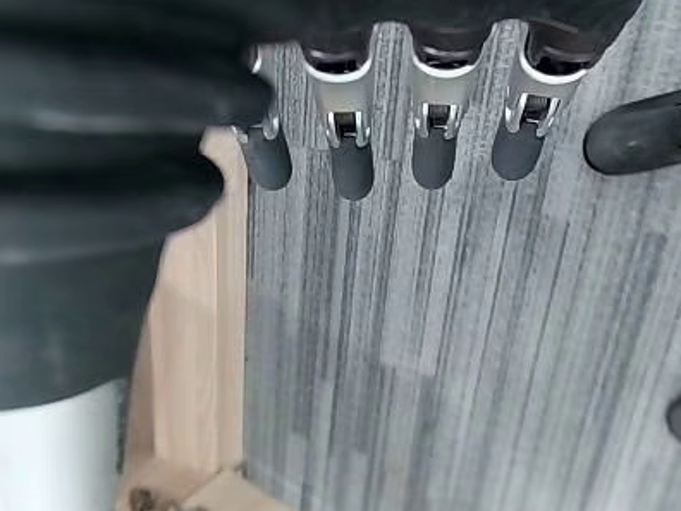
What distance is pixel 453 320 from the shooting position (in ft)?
2.06

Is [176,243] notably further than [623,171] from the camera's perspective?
Yes

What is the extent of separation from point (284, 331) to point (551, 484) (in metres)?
0.37

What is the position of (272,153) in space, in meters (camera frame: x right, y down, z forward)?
(-0.021, -0.031, 0.170)

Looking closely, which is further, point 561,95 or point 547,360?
point 547,360

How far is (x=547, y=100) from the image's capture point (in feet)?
0.46

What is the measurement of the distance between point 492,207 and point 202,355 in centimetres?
39.5

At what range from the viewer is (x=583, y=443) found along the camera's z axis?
598mm

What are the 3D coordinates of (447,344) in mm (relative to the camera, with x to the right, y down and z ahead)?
(128, 107, 637)

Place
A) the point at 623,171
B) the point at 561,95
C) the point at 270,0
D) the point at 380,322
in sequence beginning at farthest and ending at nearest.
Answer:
the point at 380,322 > the point at 623,171 > the point at 561,95 > the point at 270,0

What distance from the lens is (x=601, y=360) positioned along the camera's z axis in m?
0.58

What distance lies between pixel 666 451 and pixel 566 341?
0.15 metres

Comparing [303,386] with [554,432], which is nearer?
[554,432]

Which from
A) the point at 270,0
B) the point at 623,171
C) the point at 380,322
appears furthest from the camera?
the point at 380,322

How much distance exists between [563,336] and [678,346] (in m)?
0.11

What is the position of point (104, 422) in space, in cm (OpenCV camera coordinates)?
(-3.3, 2.3, 7.3)

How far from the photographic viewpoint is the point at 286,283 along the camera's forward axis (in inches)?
27.48

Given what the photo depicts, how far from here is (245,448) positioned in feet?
2.50

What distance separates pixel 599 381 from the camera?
0.58 meters

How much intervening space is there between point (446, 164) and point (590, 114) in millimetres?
429

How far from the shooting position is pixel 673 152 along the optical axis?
0.50 metres

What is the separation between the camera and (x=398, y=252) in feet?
2.10

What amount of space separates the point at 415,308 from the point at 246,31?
594 millimetres
